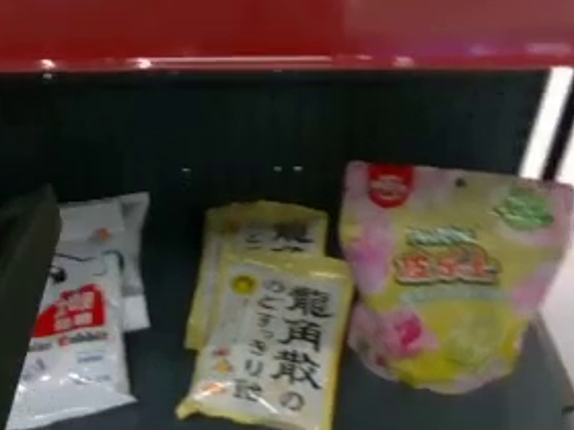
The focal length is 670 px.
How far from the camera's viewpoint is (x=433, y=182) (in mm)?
536

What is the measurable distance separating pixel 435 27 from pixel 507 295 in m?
0.330

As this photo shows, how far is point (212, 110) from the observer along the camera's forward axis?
70.1 centimetres

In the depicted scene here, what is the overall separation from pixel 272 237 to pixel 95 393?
24.1 cm

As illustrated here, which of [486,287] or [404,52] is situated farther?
[486,287]

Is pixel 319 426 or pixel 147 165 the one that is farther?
pixel 147 165

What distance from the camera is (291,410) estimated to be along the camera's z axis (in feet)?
1.906

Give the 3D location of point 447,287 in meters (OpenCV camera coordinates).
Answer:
(0.131, 0.059, 0.558)

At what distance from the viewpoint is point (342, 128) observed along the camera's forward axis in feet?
2.361

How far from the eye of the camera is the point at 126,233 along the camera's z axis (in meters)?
0.693

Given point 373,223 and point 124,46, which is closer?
point 124,46

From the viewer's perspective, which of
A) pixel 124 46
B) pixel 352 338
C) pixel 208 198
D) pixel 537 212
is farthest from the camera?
pixel 208 198

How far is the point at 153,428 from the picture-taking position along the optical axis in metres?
0.583

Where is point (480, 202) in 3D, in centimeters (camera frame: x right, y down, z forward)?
(14.9, -0.9, 52.8)

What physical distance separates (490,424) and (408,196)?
224 millimetres

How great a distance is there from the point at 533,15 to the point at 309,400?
400 millimetres

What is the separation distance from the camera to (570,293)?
4.258 ft

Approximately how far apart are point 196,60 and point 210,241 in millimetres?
450

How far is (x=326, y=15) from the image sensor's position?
27.7 centimetres

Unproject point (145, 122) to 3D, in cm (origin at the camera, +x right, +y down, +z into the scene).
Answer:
(-14.8, -9.6, 70.7)

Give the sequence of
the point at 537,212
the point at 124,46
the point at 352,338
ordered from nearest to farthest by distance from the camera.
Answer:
the point at 124,46, the point at 537,212, the point at 352,338

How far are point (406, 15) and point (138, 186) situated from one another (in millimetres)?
532

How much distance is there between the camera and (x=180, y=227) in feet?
2.472
